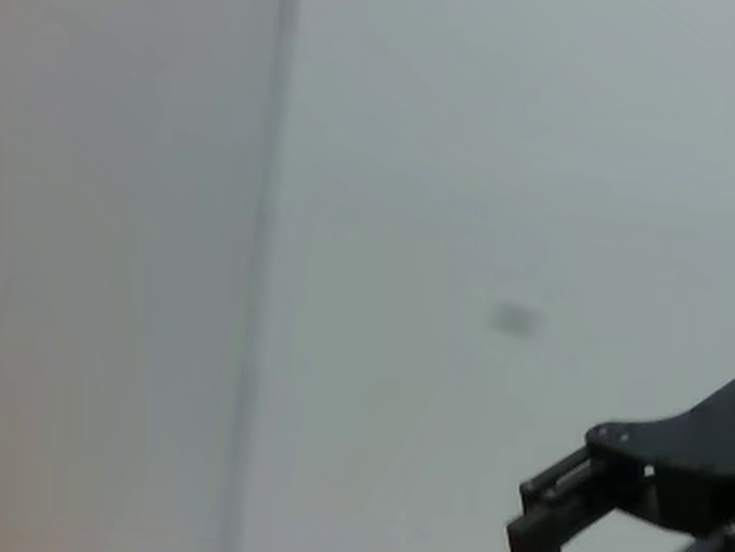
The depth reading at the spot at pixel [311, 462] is ninety-nine centimetres.
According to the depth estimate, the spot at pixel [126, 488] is eighty-three centimetres from the camera.
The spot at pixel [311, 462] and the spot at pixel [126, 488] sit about twenty centimetres from each other.
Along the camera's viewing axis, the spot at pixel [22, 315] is seventy centimetres out.
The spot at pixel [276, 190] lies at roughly one hundred centimetres from the camera.
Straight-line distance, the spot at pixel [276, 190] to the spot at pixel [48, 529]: thirty-five centimetres.
